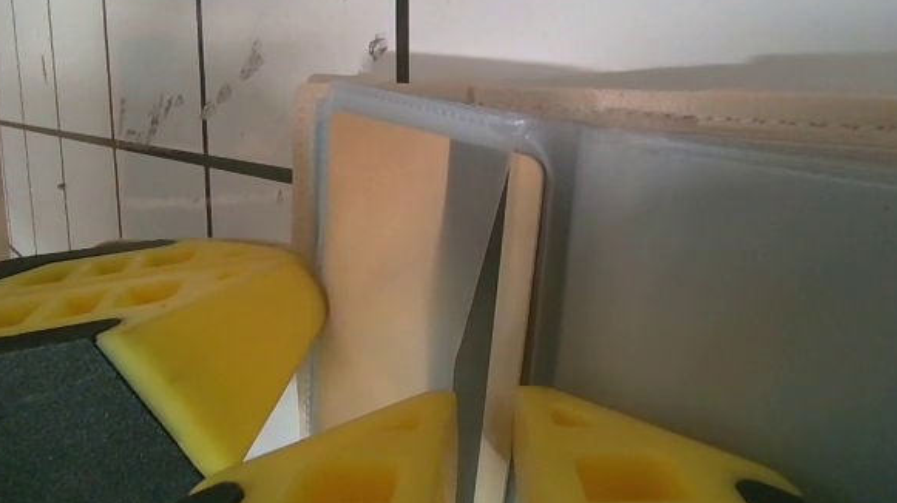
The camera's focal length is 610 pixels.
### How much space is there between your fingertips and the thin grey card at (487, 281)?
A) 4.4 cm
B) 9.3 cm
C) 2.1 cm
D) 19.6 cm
C

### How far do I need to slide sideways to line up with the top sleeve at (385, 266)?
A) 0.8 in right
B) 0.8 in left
B

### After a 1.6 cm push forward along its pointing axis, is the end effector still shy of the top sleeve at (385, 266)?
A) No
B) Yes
B

